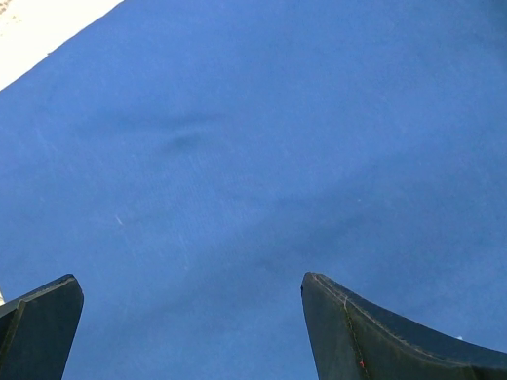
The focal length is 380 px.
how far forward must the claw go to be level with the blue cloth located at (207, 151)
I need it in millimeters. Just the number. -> 149
